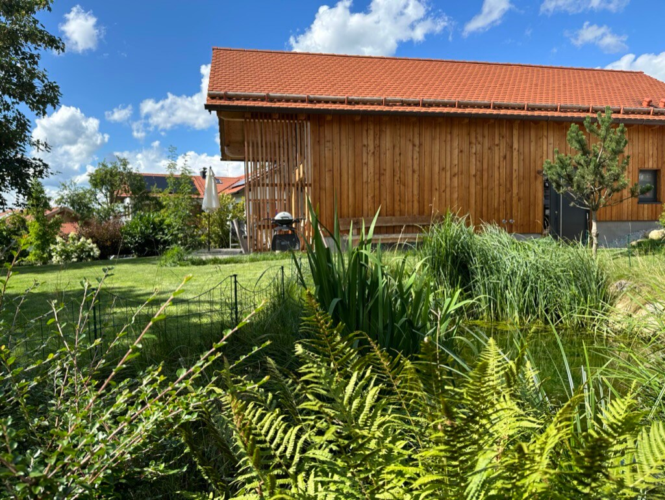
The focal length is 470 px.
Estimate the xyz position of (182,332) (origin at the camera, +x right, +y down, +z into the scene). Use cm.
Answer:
(-103, 57, 320)

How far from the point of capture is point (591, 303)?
415cm

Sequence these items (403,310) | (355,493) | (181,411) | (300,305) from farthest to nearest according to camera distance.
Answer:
(300,305) > (403,310) > (181,411) > (355,493)

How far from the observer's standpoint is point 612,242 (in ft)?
39.9

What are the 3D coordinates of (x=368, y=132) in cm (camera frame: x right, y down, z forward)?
(90, -292, 1164)

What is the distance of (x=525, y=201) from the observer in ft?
41.0

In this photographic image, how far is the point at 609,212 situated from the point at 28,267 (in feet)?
49.3

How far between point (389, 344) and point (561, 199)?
40.1 feet

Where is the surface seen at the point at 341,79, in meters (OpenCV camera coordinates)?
(0.25, -4.87, 13.34)

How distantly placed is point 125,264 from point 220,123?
424 cm

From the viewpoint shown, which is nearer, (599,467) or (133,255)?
(599,467)

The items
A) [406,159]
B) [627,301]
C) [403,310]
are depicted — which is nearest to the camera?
[403,310]

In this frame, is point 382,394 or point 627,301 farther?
point 627,301

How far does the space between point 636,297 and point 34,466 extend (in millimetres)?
4459

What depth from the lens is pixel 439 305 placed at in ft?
9.95

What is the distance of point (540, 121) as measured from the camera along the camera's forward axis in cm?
1247

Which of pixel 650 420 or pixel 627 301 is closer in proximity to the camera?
pixel 650 420

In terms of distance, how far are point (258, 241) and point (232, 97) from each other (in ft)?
11.2

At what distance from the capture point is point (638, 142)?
13258mm

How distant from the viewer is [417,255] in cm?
495

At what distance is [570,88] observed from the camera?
576 inches

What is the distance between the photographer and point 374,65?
587 inches

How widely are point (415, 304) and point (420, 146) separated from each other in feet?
32.3
